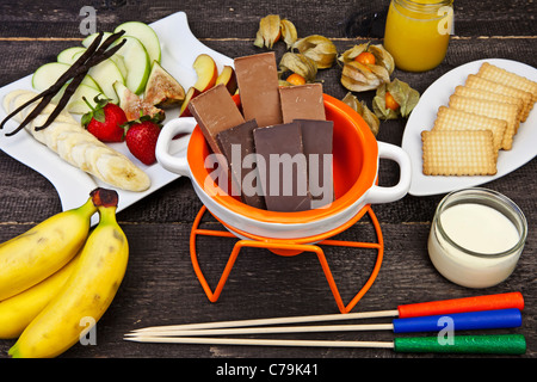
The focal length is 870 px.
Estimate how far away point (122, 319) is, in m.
0.72
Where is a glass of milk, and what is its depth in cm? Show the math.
Location: (476, 236)
Opposite edges: (456, 283), (498, 192)
Apparent span = √((498 − 456)² + (283 − 192)²) = 100 px
Real span ≈ 8.3 cm
Distance = focal length × real span ÷ apparent span = 870 × 8.3 ÷ 100 = 72.2 cm
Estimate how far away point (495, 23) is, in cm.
97.0
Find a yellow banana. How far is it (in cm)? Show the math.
Location: (80, 289)
Opposite edges: (38, 357), (116, 192)
Apparent span = √((116 − 38)² + (357 − 192)²) = 183 px
Real span ≈ 14.1 cm
Distance = focal length × real span ÷ apparent span = 870 × 14.1 ÷ 183 = 67.0 cm
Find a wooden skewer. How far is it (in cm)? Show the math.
Location: (396, 345)
Opposite edges: (124, 338), (525, 345)
Apparent span = √((525 − 124)² + (345 − 338)²) = 401 px
Real span ≈ 31.5 cm
Distance = focal length × real span ÷ apparent span = 870 × 31.5 ÷ 401 = 68.3 cm
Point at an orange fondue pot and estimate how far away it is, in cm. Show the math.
Location: (297, 223)
Opposite edges: (166, 168), (409, 176)
Apparent span = √((409 − 166)² + (176 − 168)²) = 243 px
Real span ≈ 18.5 cm
Distance = focal length × real span ÷ apparent span = 870 × 18.5 ÷ 243 = 66.2 cm
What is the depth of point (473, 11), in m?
0.99
